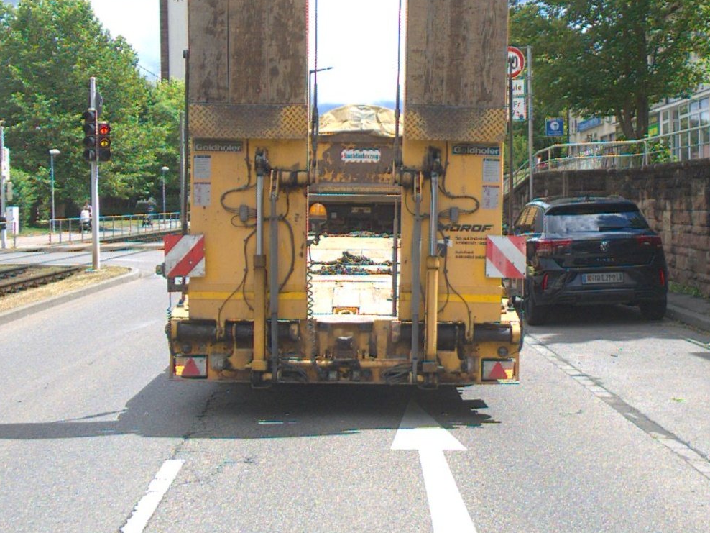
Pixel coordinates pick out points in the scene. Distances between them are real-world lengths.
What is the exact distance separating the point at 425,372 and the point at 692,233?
9604 millimetres

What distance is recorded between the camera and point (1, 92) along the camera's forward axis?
67.3 m

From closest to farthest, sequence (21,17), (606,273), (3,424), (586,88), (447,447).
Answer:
(447,447), (3,424), (606,273), (586,88), (21,17)

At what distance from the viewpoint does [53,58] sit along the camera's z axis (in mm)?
64881

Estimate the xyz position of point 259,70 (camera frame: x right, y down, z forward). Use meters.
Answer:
(-0.67, -1.30, 8.06)

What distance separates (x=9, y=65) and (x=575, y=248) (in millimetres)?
59375

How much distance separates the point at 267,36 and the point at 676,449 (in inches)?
148

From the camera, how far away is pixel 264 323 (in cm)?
810

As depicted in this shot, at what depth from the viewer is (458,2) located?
8.05 m

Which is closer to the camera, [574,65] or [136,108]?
[574,65]

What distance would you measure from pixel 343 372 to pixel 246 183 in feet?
4.82

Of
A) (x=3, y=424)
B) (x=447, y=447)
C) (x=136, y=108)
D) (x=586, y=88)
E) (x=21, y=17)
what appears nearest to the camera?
(x=447, y=447)

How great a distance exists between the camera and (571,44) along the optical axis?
25476mm

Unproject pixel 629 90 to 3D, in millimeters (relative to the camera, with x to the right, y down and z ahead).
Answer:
(5917, -3591, 24716)

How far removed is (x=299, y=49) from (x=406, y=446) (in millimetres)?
2675

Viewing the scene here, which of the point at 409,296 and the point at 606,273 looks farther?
the point at 606,273

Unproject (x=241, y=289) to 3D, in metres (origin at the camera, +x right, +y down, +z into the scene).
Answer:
(-0.81, 0.16, 8.32)

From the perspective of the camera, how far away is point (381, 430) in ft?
25.9

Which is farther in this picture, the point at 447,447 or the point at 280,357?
the point at 280,357

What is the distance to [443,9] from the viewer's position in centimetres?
798

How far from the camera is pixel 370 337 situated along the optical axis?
853 cm

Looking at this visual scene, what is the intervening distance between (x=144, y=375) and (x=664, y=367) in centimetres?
475

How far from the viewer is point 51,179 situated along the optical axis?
63.6m
